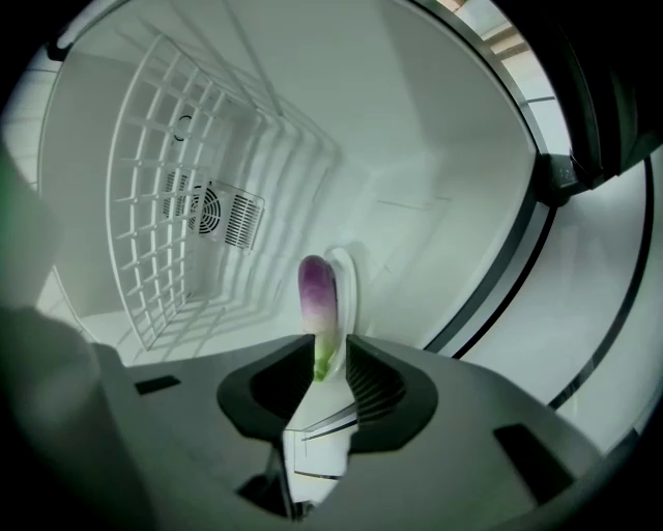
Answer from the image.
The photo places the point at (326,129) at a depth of 16.8 cm.
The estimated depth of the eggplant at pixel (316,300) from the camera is 15.6 cm.
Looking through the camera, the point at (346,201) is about 24.5 cm away.
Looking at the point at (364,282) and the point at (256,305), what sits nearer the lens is the point at (364,282).
